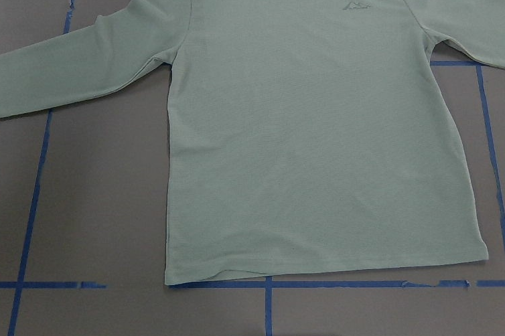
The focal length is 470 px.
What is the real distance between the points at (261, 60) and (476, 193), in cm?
45.6
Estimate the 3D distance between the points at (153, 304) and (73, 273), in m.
0.143
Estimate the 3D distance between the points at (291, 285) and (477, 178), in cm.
37.3
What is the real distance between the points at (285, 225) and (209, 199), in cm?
13.8
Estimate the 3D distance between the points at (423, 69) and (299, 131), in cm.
26.3
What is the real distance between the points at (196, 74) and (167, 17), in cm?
13.8
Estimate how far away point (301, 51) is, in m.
0.907
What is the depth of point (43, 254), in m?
0.768
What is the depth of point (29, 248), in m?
0.771
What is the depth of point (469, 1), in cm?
94.6
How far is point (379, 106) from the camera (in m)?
0.865
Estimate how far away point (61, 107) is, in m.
0.857
